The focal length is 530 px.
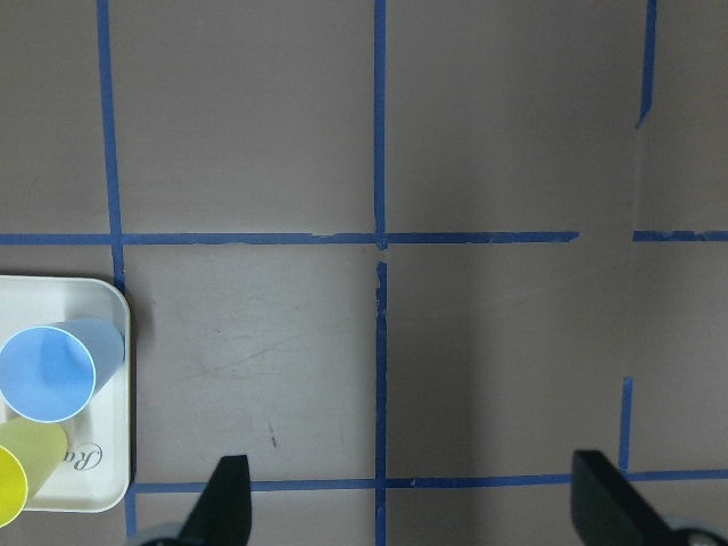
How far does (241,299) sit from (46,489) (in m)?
0.265

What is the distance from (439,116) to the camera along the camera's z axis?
0.476 metres

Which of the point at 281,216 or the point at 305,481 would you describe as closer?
the point at 281,216

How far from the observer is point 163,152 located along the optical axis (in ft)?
1.547

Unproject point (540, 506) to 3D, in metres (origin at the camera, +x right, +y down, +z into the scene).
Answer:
(0.173, 0.231, 0.526)

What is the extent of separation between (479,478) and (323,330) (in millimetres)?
213

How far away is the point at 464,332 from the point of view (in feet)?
1.644

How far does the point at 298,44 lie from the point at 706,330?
18.47 inches

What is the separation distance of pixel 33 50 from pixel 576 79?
1.576ft

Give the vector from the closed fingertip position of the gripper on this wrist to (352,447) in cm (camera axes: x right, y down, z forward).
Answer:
(-2.7, 11.0, 35.1)

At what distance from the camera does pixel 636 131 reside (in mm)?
484

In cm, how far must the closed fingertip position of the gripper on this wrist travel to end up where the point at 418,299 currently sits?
33.9

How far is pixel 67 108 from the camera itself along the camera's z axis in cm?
46.4

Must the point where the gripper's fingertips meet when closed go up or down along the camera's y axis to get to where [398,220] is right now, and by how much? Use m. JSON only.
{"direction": "up", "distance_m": 0.108}

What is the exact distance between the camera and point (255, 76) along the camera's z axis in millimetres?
466

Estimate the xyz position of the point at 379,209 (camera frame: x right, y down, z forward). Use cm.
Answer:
(1.1, -6.0, 48.4)

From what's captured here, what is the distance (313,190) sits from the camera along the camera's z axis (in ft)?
1.576

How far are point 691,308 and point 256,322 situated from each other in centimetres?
41.6

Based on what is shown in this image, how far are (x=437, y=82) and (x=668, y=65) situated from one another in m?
0.212

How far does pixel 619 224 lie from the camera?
494 mm

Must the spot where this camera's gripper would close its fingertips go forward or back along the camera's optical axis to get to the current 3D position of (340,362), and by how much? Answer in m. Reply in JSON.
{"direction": "forward", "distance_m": 0.340}

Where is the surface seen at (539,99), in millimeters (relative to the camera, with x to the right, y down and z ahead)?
(156, -159, 478)

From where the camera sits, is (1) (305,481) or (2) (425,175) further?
(1) (305,481)

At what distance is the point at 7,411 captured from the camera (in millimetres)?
494
